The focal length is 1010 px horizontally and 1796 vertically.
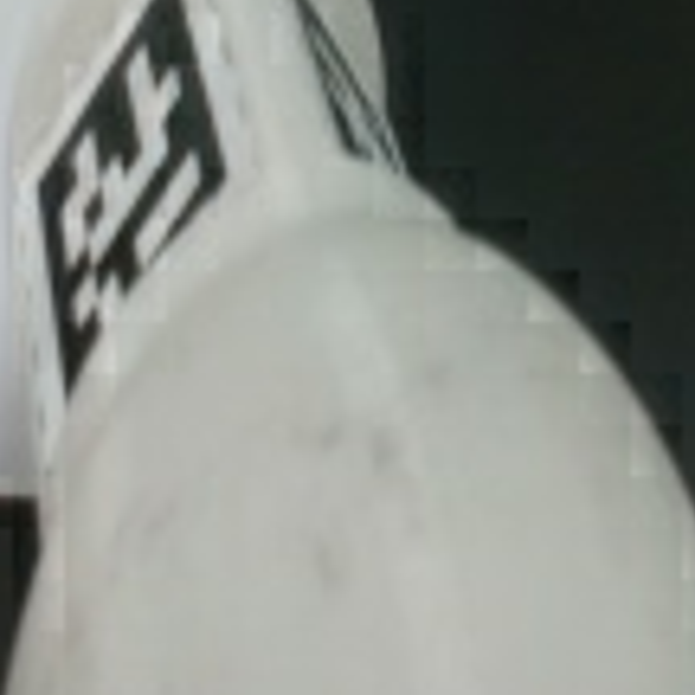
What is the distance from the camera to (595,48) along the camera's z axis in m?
0.144

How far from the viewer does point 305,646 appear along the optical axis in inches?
2.32

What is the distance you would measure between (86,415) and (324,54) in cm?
3.4

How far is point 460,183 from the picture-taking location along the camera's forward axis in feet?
0.462

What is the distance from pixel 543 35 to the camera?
0.480ft

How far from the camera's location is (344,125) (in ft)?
0.313

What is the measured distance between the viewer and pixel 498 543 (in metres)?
0.061

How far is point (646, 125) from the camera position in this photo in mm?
139

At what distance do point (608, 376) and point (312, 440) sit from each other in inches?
0.96

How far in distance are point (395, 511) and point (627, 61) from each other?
0.094m

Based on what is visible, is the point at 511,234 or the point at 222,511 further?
the point at 511,234

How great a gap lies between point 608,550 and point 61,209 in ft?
0.196

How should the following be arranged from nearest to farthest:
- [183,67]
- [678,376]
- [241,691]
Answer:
[241,691], [183,67], [678,376]

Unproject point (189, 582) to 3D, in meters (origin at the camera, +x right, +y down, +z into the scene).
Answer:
(-0.010, 0.008, 0.062)

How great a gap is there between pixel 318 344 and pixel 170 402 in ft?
0.035

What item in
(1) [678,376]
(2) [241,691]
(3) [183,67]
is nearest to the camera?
(2) [241,691]

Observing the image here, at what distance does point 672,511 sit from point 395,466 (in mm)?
21

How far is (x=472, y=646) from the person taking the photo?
2.32 inches

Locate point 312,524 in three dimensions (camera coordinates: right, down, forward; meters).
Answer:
(-0.002, 0.006, 0.061)

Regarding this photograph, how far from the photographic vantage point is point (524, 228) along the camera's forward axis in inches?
5.39

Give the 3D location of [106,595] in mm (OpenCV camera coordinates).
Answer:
(-15, 9, 65)

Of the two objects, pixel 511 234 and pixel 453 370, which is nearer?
pixel 453 370

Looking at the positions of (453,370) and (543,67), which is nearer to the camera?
(453,370)
